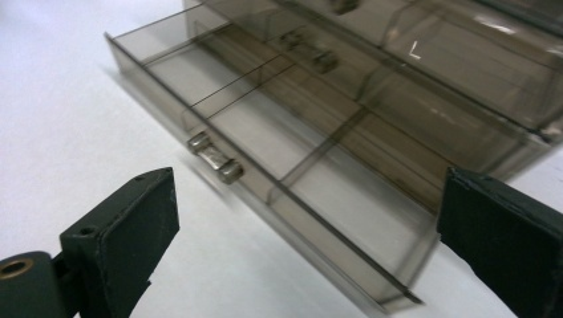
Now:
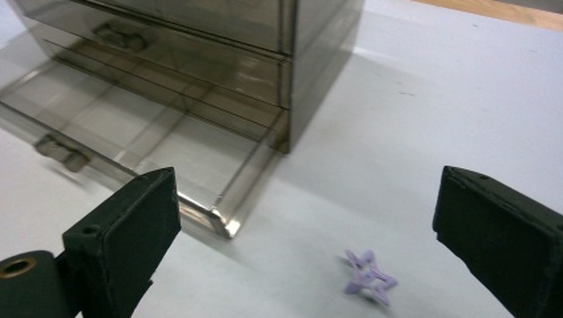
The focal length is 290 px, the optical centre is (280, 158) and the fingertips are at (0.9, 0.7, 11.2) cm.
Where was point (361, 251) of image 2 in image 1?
out of view
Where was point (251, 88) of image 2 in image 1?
[445, 146]
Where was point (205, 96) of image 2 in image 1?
[362, 129]
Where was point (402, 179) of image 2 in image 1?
out of view
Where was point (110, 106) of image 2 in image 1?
[251, 111]
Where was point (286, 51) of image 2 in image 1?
[544, 131]
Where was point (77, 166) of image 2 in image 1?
[233, 178]
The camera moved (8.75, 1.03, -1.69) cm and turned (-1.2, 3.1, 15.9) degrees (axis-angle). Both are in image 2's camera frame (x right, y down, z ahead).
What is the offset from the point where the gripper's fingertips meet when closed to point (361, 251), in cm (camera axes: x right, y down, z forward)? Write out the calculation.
Match in image 1: out of view, so can't triangulate
Depth ≈ 15.0 cm
Right of the camera = (x - centre x) · depth / focal length = (361 - 280) · 15.0 / 290 = 4.2 cm
Down from the camera = (y - centre y) · depth / focal length = (251 - 158) · 15.0 / 290 = 4.8 cm
Offset = (right, down, depth) - fingertips = (4.2, 4.8, 15.0) - (0.9, 0.7, 11.2) = (3.3, 4.1, 3.8) cm
Between the fingers? no
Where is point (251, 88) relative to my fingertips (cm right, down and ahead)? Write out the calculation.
Match in image 1: (445, 146)
Lens distortion: small
With the camera's turn undone = (445, 146) rotated by (1.2, -3.1, -15.9) degrees = (415, 99)
Disparity in x = 415 - 251 = 164 px
Pixels from centre = 415 - 280 = 135 px
Depth = (focal length · move right - pixels from centre · move ahead) / disparity = (290 · 8.75 - 135 · (-1.69)) / 164 = (2537.5 - (-228.15)) / 164 = 2765.65 / 164 = 16.9 cm
Right of the camera = (x - centre x) · depth / focal length = (251 - 280) · 16.9 / 290 = -1.7 cm
Down from the camera = (y - centre y) · depth / focal length = (88 - 158) · 16.9 / 290 = -4.1 cm
Offset = (right, down, depth) - fingertips = (-1.7, -4.1, 16.9) - (0.9, 0.7, 11.2) = (-2.6, -4.8, 5.7) cm
Between the fingers? no
